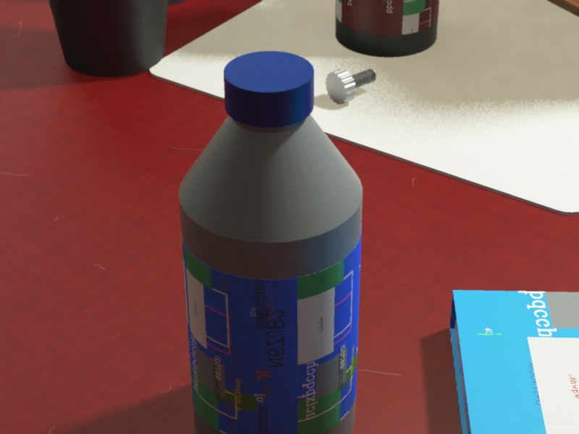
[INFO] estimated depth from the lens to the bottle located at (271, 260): 15.8 inches.
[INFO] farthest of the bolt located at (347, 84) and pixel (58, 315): The bolt located at (347, 84).
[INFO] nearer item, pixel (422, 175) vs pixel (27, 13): Pixel (422, 175).
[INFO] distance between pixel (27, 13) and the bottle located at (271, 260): 18.3 inches.
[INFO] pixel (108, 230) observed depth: 23.4 inches.
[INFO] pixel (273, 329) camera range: 16.5 inches.
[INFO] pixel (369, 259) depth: 22.5 inches.
